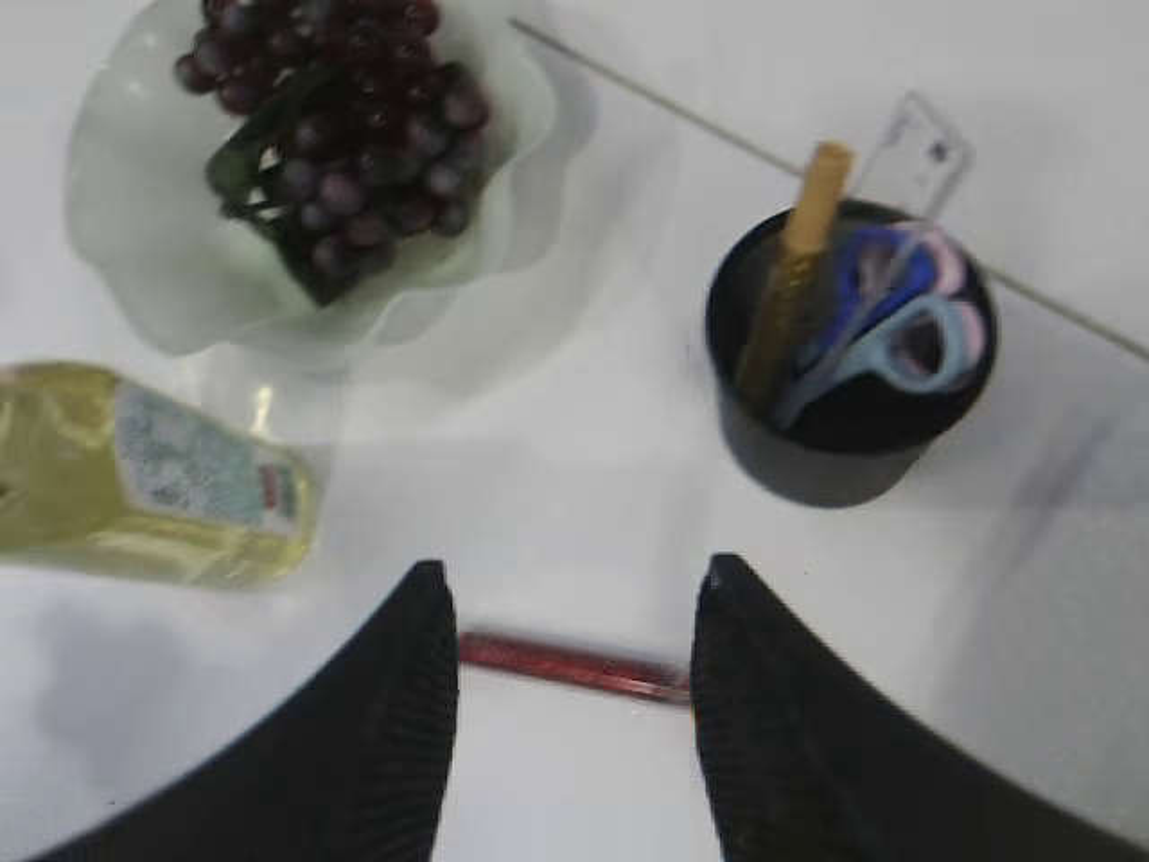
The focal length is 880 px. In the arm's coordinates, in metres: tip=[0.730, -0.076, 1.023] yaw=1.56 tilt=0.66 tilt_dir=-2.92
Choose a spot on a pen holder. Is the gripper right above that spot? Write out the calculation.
Pen holder: pixel (855, 458)
Where the gripper would land: (662, 585)
Offset right in the image ≈ 0.061 m
Offset up in the image ≈ 0.035 m
Image right, in the arm's axes = (cos(yaw), sin(yaw)) = (cos(1.56), sin(1.56)) = (0.011, 1.000)
Image up, in the arm's axes = (-sin(yaw), cos(yaw)) = (-1.000, 0.011)
Move = offset right · image right + offset up · image up = 0.061 · (0.011, 1.000) + 0.035 · (-1.000, 0.011) = (-0.034, 0.061) m
New position = tip + move = (0.730, -0.076) + (-0.034, 0.061) = (0.696, -0.015) m
Distance to move = √((-0.034)² + 0.061²) = 0.070 m
Lined up (within 0.02 m)? 0.070 ≥ 0.02, so no
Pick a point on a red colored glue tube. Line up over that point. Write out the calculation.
Red colored glue tube: pixel (643, 681)
Where the gripper would land: (662, 585)
Offset right in the image ≈ -0.008 m
Offset up in the image ≈ -0.035 m
Image right, in the arm's axes = (cos(yaw), sin(yaw)) = (cos(1.56), sin(1.56)) = (0.011, 1.000)
Image up, in the arm's axes = (-sin(yaw), cos(yaw)) = (-1.000, 0.011)
Move = offset right · image right + offset up · image up = -0.008 · (0.011, 1.000) + (-0.035) · (-1.000, 0.011) = (0.035, -0.008) m
New position = tip + move = (0.730, -0.076) + (0.035, -0.008) = (0.765, -0.084) m
Distance to move = √(0.035² + (-0.008)²) = 0.036 m
Lined up to begin with (within 0.02 m)? 0.036 ≥ 0.02, so no
